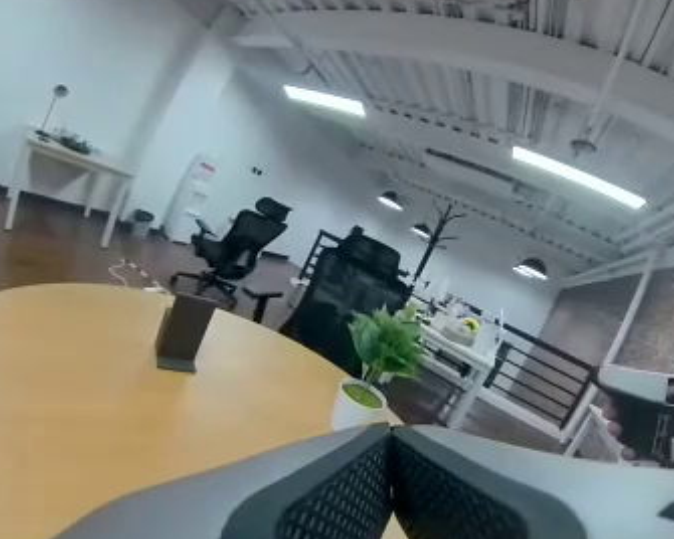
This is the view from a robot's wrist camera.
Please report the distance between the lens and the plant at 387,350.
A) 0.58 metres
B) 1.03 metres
A) 0.58 metres

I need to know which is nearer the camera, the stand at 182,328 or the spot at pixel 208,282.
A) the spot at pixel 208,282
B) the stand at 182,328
B) the stand at 182,328

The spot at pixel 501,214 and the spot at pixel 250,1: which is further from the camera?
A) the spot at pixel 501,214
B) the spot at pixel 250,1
A) the spot at pixel 501,214

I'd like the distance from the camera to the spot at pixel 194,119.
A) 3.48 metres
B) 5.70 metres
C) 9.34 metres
A) 3.48 metres

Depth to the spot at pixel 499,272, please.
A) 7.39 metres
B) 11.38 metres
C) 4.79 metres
C) 4.79 metres

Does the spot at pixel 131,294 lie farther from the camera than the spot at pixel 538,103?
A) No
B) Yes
A) No

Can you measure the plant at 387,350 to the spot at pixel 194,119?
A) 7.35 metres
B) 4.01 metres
B) 4.01 metres

